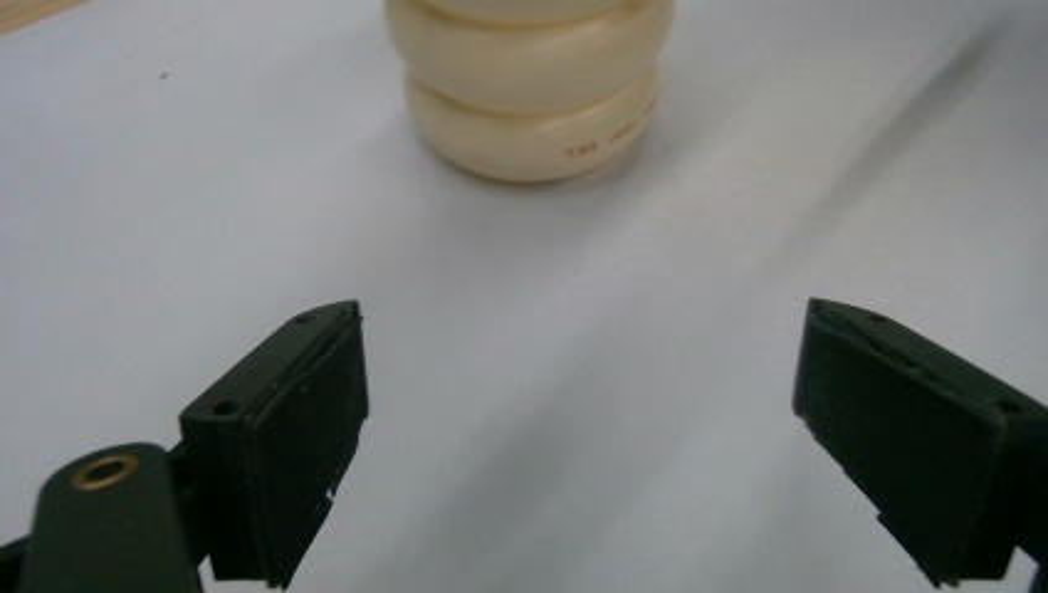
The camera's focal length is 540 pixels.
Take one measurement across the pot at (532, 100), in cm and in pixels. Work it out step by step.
Real span ≈ 9.4 cm
Edge pixels: (406, 91), (656, 91)
Apparent span = 656 − 406 = 250 px
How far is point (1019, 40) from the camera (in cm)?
25.7
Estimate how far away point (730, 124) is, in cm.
23.1
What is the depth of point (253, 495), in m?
0.063
